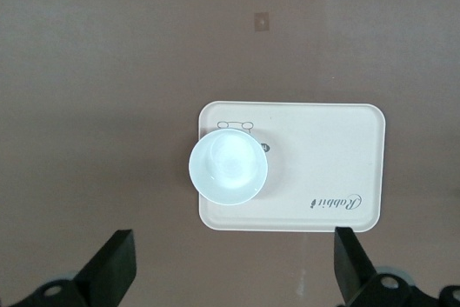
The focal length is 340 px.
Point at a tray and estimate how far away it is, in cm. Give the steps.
Position in the image: (323, 147)
Edges: (290, 230), (292, 102)
Span in the image = √((292 − 290)² + (230 − 102)²) = 128 px
Real span ≈ 21.9 cm
Distance = focal length × real span / span in the image = 340 × 21.9 / 128 = 58.2 cm
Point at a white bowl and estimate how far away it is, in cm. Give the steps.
Position in the image: (229, 166)
Edges: (193, 149), (263, 184)
Span in the image = √((263 − 193)² + (184 − 149)²) = 78 px
Real span ≈ 11.9 cm
Distance = focal length × real span / span in the image = 340 × 11.9 / 78 = 51.9 cm
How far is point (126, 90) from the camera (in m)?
0.556
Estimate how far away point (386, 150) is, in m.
0.564
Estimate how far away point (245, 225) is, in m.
0.576
